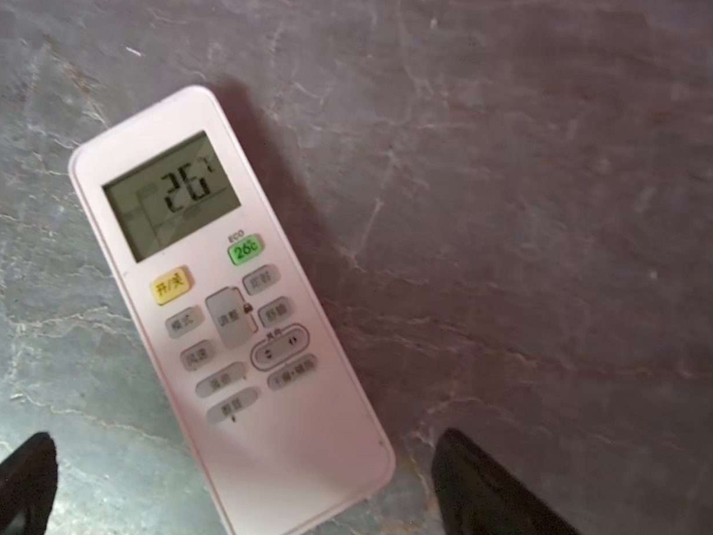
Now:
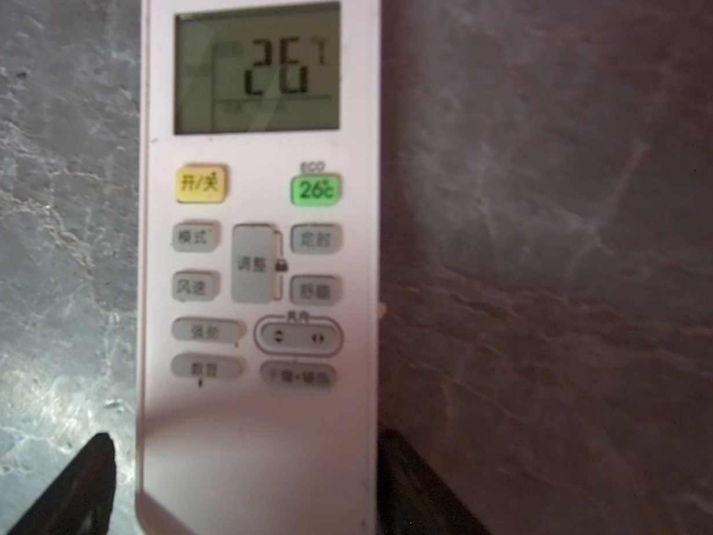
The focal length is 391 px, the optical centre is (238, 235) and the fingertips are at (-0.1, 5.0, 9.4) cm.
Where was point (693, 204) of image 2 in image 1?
[409, 239]
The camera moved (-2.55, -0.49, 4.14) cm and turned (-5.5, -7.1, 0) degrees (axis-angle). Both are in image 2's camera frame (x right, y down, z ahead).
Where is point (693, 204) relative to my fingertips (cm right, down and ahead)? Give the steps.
Same point in image 1: (409, 239)
Lens distortion: small
Corrected for the turn = (409, 239) rotated by (5.5, 7.1, 0) degrees = (471, 200)
Shift in x = 471 - 693 = -222 px
Pixels from centre = 471 - 238 = 233 px
Depth = (focal length * move right - pixels from centre * move ahead) / shift = (391 * (-2.55) - 233 * 4.14) / (-222) = (-997.05 - 964.62) / (-222) = -1961.67 / (-222) = 8.8 cm
Right of the camera = (x - centre x) * depth / focal length = (693 - 238) * 8.8 / 391 = 10.2 cm
Down from the camera = (y - centre y) * depth / focal length = (204 - 235) * 8.8 / 391 = -0.7 cm
Offset = (right, down, depth) - fingertips = (10.2, -0.7, 8.8) - (-0.1, 5.0, 9.4) = (10.3, -5.7, -0.6) cm
Between the fingers? no
